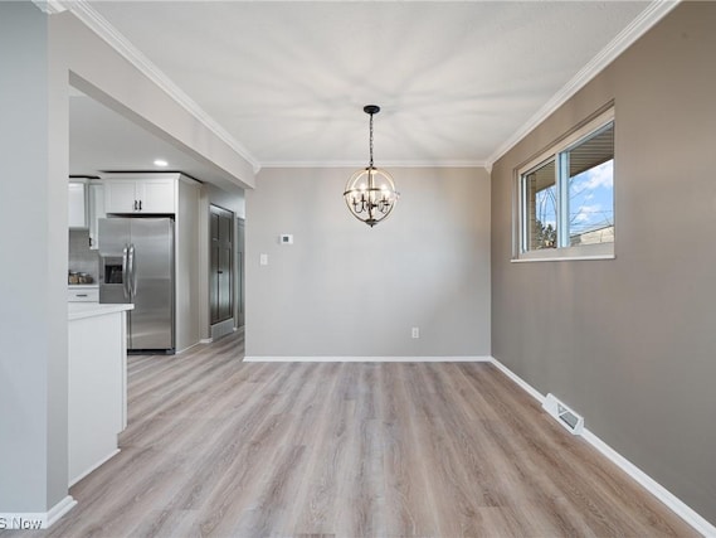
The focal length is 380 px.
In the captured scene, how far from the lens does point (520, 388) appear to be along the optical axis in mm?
3526

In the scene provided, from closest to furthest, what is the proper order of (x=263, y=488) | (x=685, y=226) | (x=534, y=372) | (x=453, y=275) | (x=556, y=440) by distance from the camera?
(x=685, y=226) < (x=263, y=488) < (x=556, y=440) < (x=534, y=372) < (x=453, y=275)

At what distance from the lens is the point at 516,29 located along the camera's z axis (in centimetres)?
202

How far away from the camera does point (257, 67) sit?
2.45 m

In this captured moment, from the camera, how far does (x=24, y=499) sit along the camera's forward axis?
1728 mm

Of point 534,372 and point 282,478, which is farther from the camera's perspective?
point 534,372

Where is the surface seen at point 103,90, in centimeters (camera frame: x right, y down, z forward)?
(-133, -94, 208)

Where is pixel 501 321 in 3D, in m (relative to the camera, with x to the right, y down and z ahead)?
(1.62, 0.59, 4.25)

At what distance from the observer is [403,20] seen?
1.96 metres

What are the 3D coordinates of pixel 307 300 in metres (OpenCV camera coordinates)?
(-0.60, 0.38, 4.72)

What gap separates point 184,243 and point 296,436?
3740mm

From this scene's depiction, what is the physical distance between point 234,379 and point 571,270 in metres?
3.25

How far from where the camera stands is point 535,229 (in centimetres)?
361

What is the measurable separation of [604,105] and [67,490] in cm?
355

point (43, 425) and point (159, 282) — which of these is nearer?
point (43, 425)

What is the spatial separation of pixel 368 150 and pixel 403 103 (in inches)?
49.2

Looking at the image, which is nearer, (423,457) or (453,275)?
(423,457)

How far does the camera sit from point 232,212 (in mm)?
7195

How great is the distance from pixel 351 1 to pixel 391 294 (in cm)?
326

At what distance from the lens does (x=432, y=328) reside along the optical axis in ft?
15.2

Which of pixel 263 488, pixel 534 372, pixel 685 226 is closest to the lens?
pixel 685 226

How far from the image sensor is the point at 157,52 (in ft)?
7.54

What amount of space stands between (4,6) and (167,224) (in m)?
3.57
